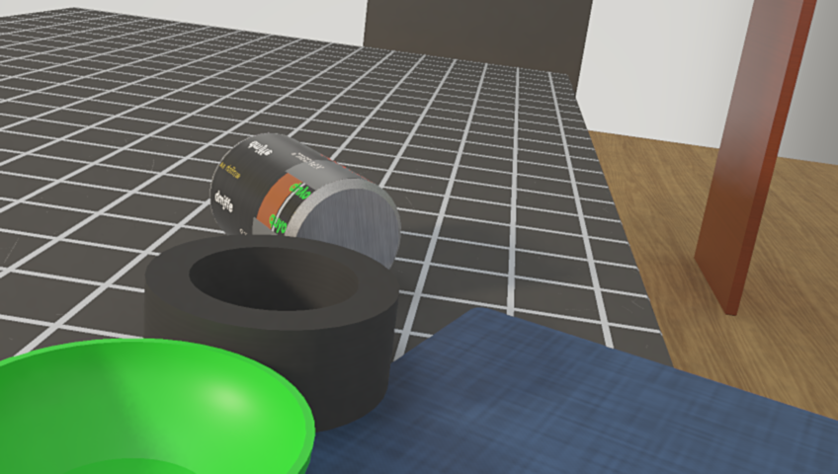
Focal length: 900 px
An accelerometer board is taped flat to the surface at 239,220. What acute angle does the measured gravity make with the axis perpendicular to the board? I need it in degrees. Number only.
86
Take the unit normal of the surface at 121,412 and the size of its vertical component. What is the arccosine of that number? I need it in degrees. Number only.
43
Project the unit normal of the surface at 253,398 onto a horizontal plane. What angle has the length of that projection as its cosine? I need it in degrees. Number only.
25
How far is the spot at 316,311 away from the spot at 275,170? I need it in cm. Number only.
15.2
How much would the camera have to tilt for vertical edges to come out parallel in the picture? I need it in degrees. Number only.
19
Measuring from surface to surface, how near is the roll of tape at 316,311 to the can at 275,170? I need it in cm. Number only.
0.8
